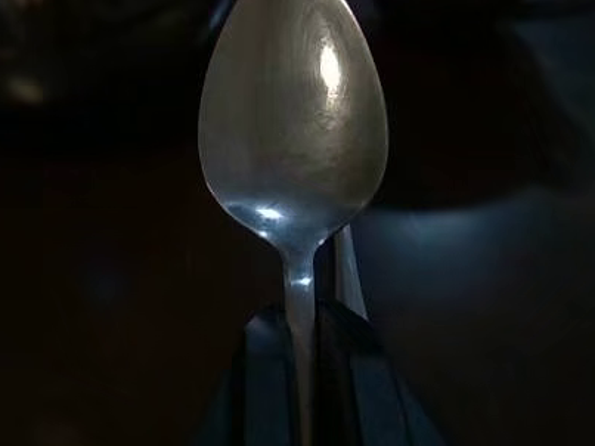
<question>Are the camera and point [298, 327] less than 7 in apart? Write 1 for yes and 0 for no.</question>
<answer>1</answer>
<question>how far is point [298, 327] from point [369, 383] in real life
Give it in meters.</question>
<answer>Approx. 0.026 m.</answer>
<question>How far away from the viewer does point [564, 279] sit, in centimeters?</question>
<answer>Approx. 17.8 cm.</answer>
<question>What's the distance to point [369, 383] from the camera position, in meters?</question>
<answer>Approx. 0.081 m.</answer>
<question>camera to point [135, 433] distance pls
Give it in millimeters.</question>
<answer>Approx. 143 mm.</answer>
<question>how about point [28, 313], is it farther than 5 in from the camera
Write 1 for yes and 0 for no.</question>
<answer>1</answer>
